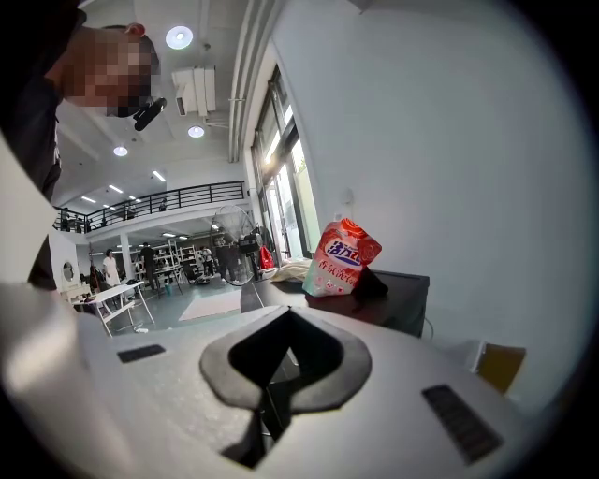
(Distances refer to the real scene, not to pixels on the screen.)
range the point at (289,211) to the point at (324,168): 62.5 in.
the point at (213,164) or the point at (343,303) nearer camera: The point at (343,303).
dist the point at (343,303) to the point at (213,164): 257.4 in.
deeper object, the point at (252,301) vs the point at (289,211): The point at (289,211).
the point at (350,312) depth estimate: 11.3 in.
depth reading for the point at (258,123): 133.7 in.
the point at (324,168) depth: 40.7 in.
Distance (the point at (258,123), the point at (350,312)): 190.4 in.
